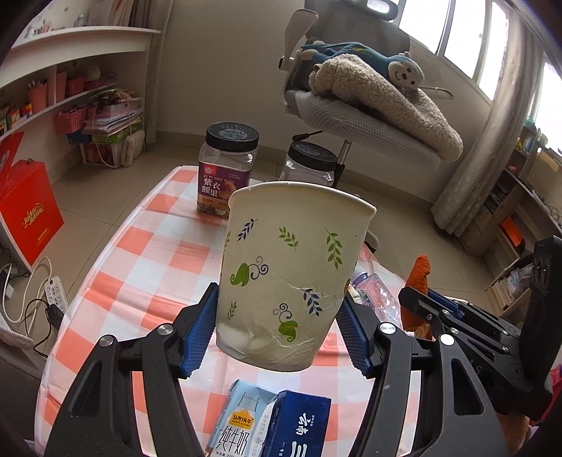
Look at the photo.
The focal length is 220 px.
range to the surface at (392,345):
2.5 in
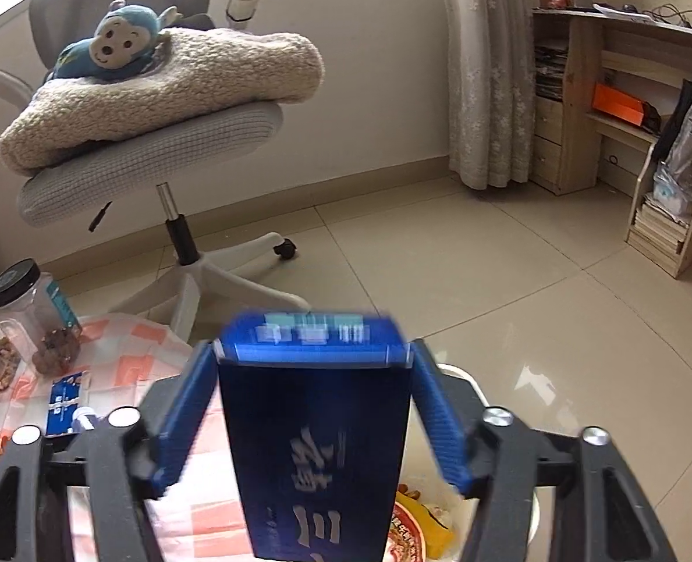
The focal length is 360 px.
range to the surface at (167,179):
18.1 in
